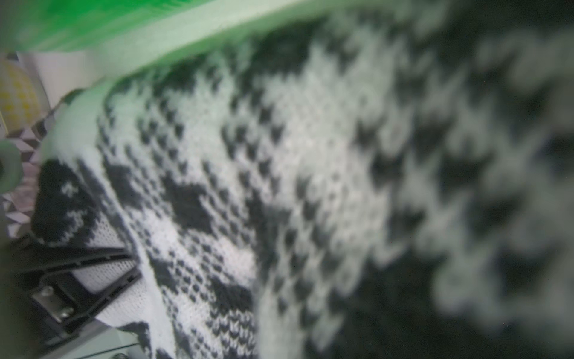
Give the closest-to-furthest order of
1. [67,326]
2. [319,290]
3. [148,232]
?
[319,290] → [148,232] → [67,326]

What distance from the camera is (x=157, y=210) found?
7.9 centimetres

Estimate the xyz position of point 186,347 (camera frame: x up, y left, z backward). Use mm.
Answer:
(-89, 60, -116)

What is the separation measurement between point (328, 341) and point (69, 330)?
0.716 feet

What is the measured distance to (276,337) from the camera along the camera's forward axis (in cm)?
7.2

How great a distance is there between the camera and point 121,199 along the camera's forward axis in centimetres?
8.6

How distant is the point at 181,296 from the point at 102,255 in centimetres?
12.1

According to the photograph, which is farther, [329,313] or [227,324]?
[227,324]

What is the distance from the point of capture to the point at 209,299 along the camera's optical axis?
3.63 inches

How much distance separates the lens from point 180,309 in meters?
0.11

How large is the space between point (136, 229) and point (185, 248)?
0.094ft

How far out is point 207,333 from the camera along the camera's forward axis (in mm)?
99

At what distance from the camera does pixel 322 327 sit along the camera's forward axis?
6.3cm

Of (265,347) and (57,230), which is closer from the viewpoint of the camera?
(265,347)

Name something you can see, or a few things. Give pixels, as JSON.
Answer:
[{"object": "knit", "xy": [295, 156]}]

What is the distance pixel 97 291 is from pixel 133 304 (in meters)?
0.03

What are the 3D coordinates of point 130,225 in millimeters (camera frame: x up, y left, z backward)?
(-18, 73, -92)

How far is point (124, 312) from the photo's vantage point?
19.4 cm
